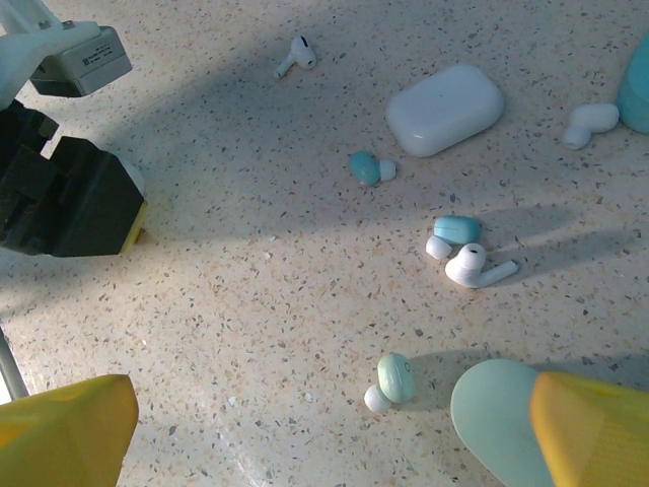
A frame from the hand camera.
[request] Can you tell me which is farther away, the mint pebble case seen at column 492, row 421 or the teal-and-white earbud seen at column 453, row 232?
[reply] The teal-and-white earbud is the farther one.
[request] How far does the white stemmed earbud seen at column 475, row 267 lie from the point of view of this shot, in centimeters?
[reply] That's 18.0 cm.
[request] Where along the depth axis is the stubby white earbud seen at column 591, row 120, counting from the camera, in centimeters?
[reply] Looks like 19.7 cm.
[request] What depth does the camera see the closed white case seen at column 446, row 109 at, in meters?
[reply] About 0.211 m.
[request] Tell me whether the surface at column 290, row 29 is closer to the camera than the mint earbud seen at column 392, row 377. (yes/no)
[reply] No
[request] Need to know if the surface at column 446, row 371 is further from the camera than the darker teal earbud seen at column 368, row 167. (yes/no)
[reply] No
